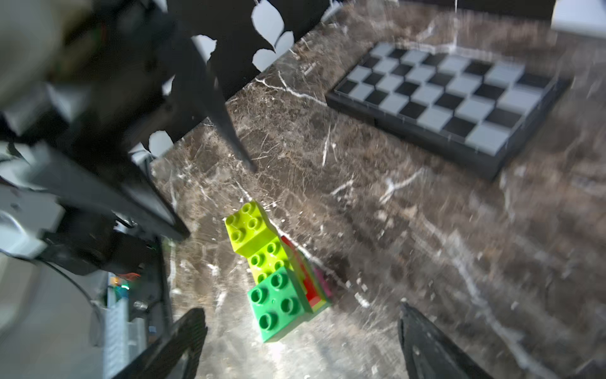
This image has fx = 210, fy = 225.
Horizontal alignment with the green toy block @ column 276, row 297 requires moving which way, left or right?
left

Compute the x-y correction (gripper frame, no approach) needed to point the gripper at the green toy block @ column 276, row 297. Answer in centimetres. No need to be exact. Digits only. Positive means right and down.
[-2, 3]

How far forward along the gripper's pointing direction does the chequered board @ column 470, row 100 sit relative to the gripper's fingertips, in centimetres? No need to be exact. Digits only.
24

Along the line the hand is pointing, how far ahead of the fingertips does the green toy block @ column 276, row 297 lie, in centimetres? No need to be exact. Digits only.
3

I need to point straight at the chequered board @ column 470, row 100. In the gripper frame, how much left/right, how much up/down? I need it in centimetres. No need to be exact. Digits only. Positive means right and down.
[22, -7]

